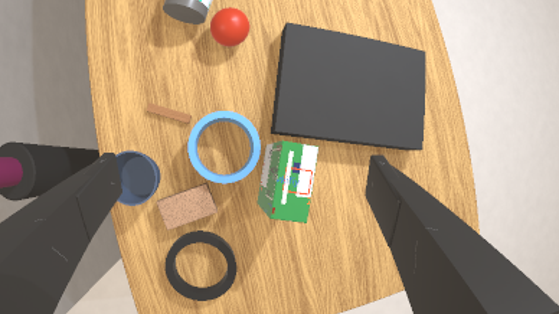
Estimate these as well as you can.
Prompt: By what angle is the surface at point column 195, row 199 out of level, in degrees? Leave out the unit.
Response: 0

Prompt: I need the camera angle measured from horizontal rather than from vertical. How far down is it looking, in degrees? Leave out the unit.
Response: 80

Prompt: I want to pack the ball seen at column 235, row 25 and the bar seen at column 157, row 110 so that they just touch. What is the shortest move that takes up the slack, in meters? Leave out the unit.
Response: 0.108

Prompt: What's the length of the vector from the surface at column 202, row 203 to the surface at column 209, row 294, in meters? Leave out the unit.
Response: 0.133

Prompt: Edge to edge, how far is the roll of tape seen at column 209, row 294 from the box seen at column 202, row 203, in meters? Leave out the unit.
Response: 0.017

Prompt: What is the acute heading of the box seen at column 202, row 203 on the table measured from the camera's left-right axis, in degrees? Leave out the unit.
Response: 21

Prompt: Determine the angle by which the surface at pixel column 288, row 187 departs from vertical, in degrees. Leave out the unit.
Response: 90

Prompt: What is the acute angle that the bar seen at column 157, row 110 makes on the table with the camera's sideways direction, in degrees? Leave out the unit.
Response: 16

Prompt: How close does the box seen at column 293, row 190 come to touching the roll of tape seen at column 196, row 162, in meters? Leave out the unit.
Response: 0.012

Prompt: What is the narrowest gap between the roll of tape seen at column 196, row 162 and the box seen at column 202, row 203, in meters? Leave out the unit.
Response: 0.007

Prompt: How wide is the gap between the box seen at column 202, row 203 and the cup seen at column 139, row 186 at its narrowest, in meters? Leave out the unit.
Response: 0.010

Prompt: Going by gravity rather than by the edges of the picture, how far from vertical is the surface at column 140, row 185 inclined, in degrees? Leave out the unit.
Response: 90

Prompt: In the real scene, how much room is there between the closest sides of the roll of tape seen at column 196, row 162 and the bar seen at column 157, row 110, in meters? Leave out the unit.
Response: 0.013

